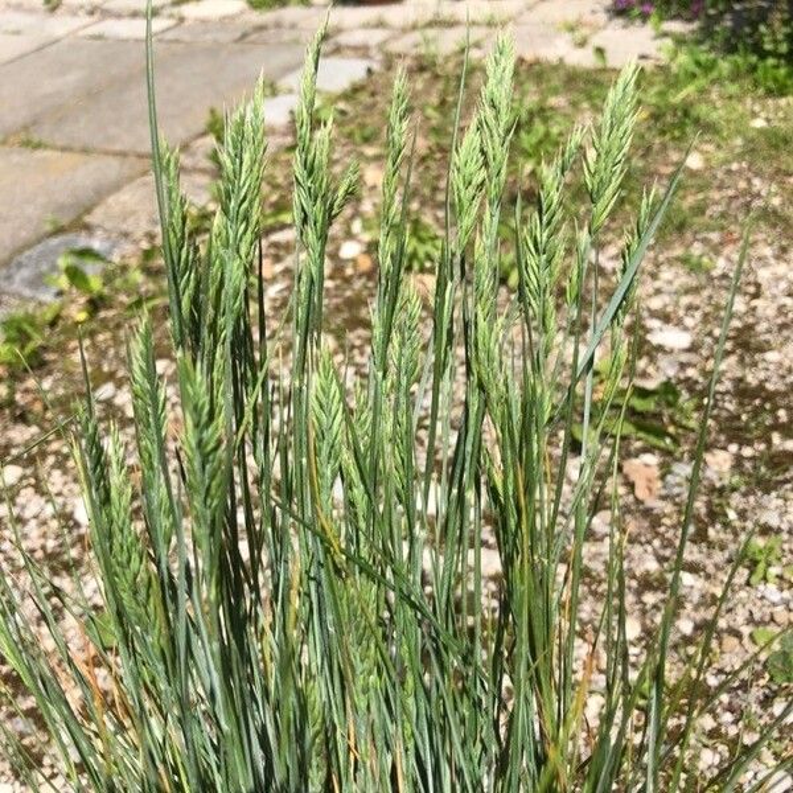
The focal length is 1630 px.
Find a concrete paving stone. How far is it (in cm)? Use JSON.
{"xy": [176, 97], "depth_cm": 223.9}
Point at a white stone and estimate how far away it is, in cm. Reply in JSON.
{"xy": [126, 28], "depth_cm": 256.4}
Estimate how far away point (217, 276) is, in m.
1.081
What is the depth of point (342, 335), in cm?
171.5
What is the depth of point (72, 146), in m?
2.128
